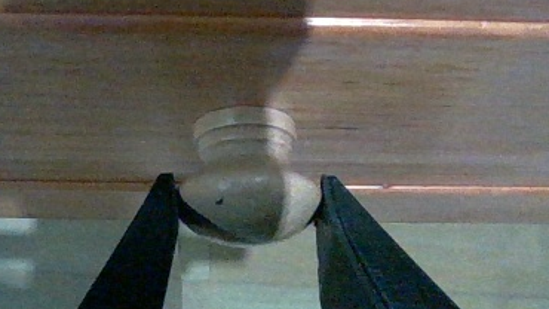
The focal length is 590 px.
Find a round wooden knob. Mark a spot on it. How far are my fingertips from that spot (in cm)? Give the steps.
Where the fingertips would meet: pixel (244, 203), depth ≈ 10.2 cm
Round wooden knob: pixel (248, 161), depth ≈ 9.1 cm
Ahead = object depth − fingertip depth = 9.1 − 10.2 = -1.1 cm
Right of the fingertips ≈ 0.0 cm
Down from the fingertips ≈ -0.9 cm
Distance = √(ahead² + right² + down²) = √((-1.1)² + 0.0² + (-0.9)²) = 1.4 cm
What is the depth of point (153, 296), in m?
0.074
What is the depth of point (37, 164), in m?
0.124
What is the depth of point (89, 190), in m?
0.143
